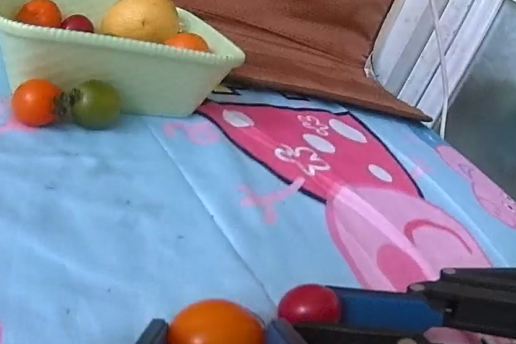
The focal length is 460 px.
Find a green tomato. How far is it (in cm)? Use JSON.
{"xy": [97, 104], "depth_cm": 25.1}
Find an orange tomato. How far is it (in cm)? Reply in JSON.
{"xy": [36, 102], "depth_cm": 23.2}
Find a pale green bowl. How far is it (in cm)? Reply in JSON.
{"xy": [114, 77], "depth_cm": 26.4}
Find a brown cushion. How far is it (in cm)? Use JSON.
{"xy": [282, 2], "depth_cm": 54.7}
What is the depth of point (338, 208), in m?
0.290
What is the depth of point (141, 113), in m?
0.297
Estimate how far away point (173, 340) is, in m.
0.145
